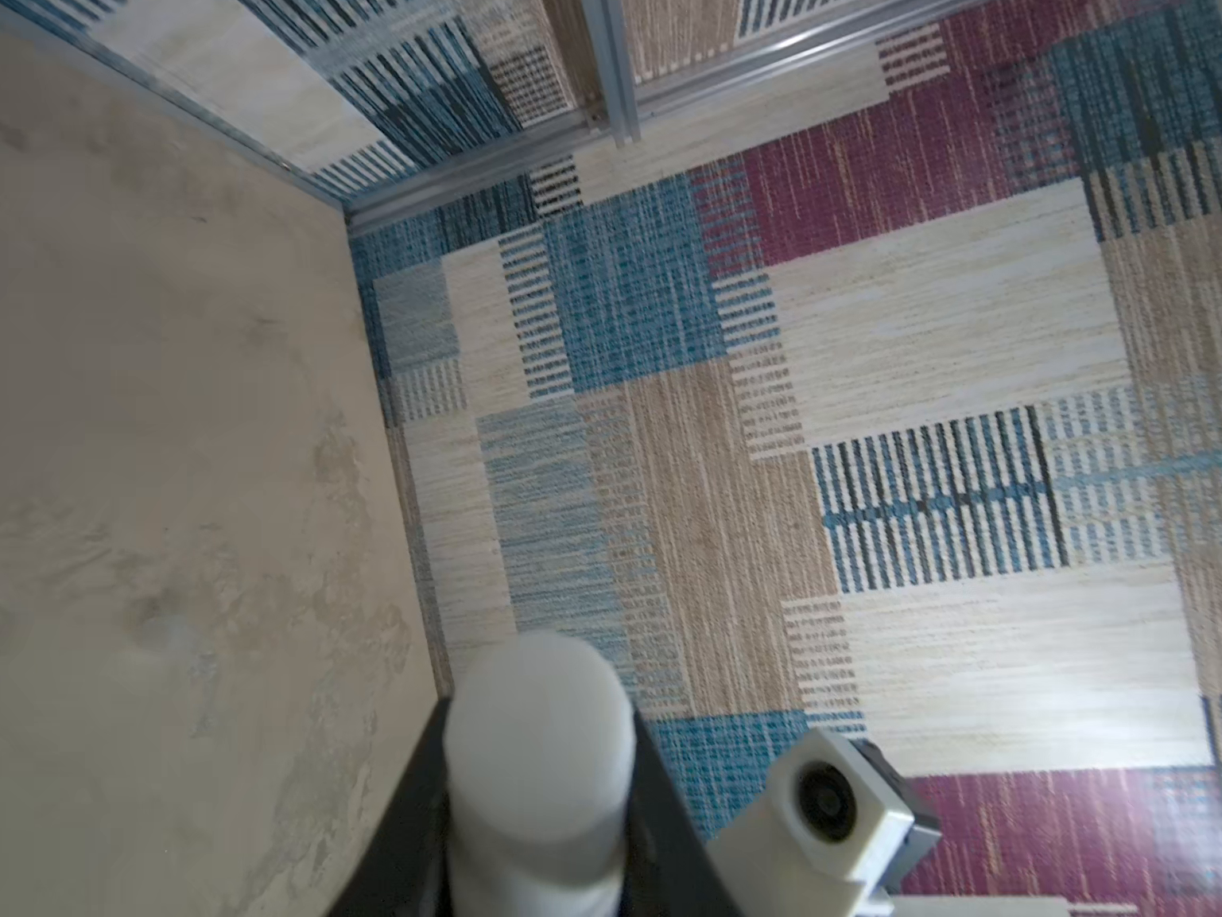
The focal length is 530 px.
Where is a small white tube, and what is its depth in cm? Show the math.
Position in the image: (539, 740)
Endpoints: (448, 774), (630, 774)
Size in pixels = 630 - 448 = 182 px
Real size ≈ 2.2 cm
Depth = focal length · real size / size in pixels = 530 · 2.2 / 182 = 6.4 cm
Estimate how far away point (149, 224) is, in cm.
42.3
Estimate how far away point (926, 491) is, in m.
0.58
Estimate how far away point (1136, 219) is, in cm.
52.4
